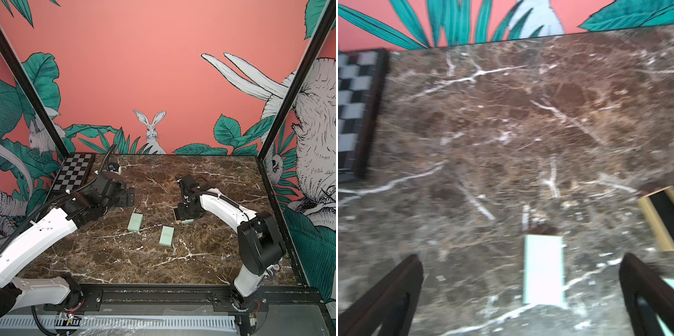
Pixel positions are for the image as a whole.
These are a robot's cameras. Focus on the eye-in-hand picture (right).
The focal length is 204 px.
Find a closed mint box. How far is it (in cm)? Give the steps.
Pixel: (543, 268)
Edge pixels: (523, 269), (564, 270)
Size in the image = √((564 - 523)² + (270 - 269)²) = 41 px
Actual size ≈ 5.6 cm
Depth = focal length · actual size / size in the image = 204 · 5.6 / 41 = 27.9 cm
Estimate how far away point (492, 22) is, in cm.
48.5
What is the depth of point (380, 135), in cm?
40.5
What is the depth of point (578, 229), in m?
0.326
